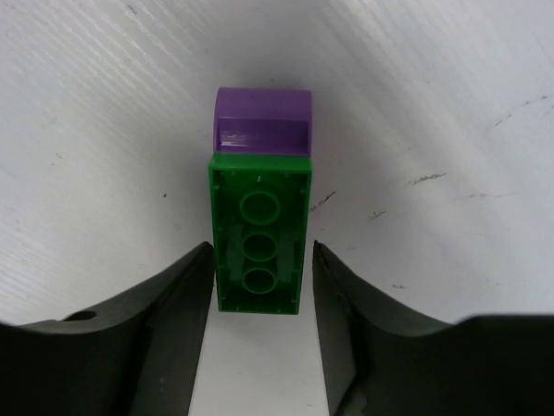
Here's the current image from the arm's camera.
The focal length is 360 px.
Q1. I want the one farther from the camera, the point at column 527, row 134 or the point at column 221, row 358.
A1. The point at column 221, row 358

Q2. depth from camera for the point at column 499, row 140
Measure in cm.
A2. Approximately 13.9cm

Q3. Estimate the distance that separates the point at column 463, row 189 and the point at column 494, row 98. Measure in cm.
A3. Approximately 3.8cm

Q4. Depth to the point at column 335, row 44, please. Measure in cm.
A4. Approximately 12.1cm

Q5. How far is the point at column 126, row 208 from where the picture was taken, in cm?
A5. Approximately 15.6cm

